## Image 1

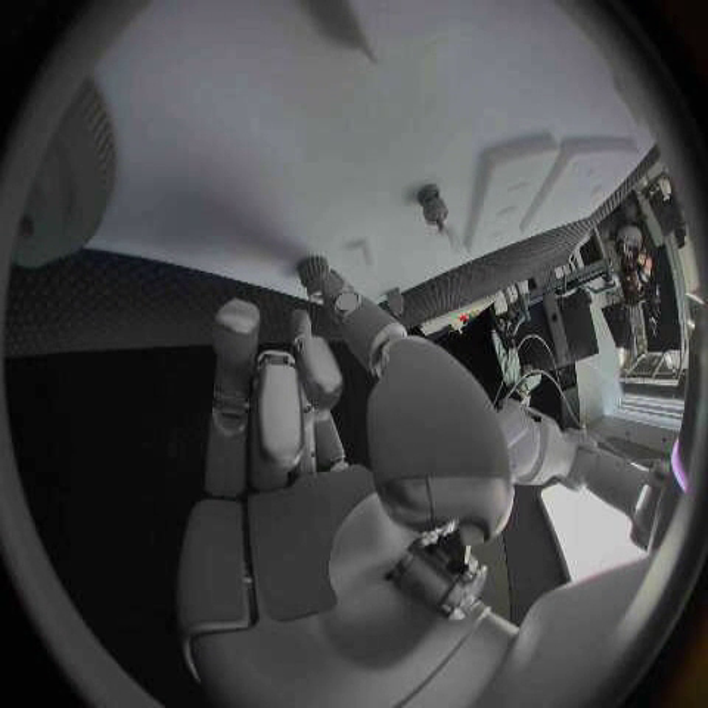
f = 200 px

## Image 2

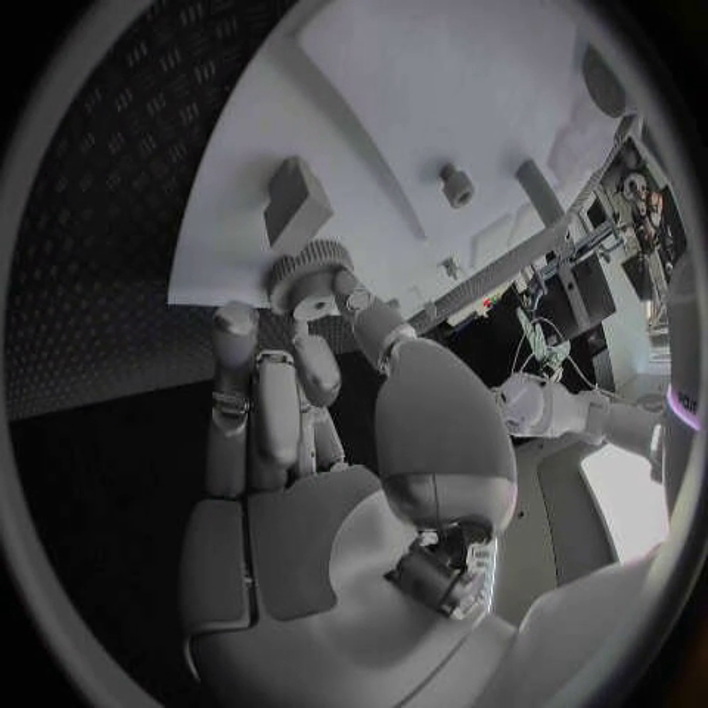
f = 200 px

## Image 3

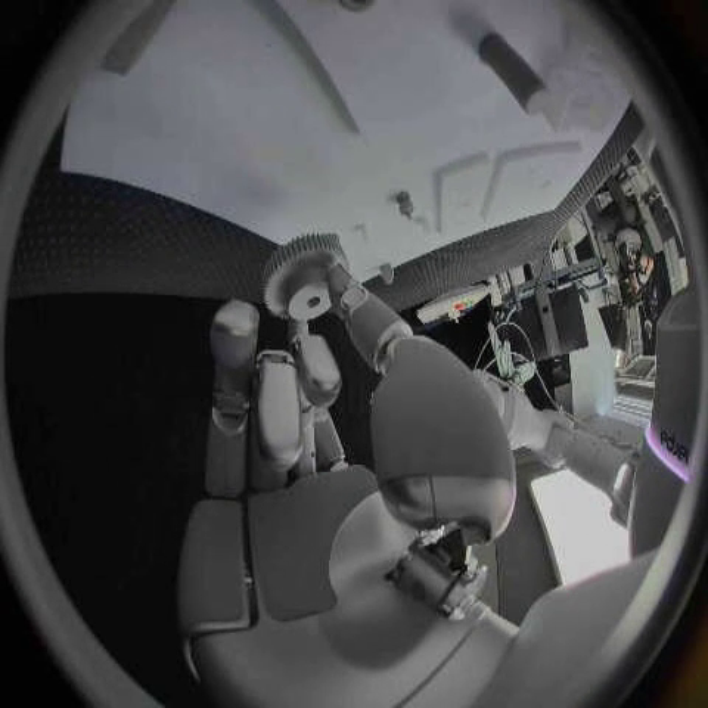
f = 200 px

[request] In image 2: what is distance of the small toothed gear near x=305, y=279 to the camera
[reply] approximately 11.0 cm
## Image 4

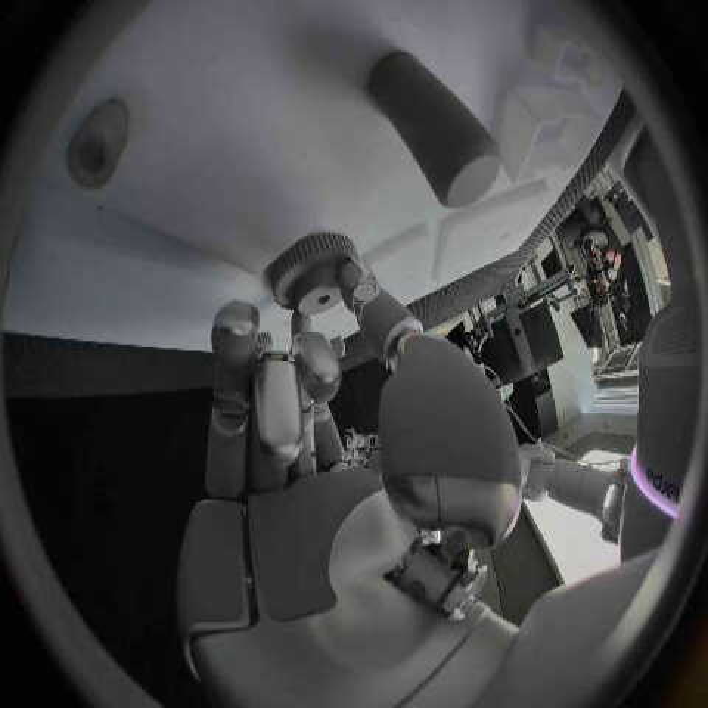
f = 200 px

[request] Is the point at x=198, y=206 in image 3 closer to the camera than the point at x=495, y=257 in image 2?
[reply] yep
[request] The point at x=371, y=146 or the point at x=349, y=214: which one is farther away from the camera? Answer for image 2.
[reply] the point at x=349, y=214
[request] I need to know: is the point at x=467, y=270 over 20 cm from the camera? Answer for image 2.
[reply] yep
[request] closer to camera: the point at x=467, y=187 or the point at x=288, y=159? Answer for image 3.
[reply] the point at x=288, y=159
